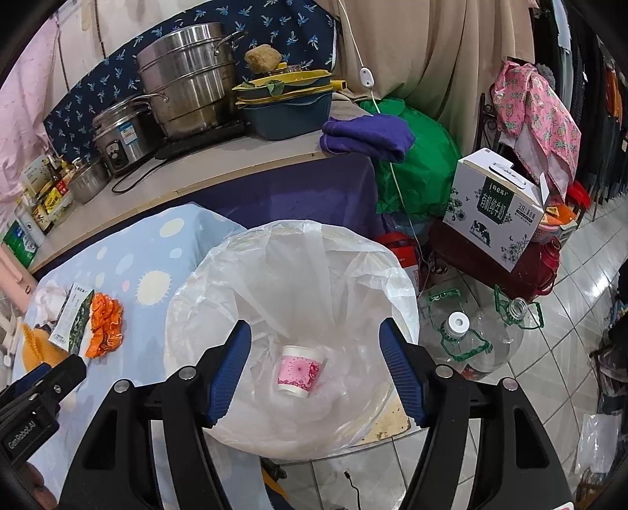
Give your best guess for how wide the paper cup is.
2.6 inches

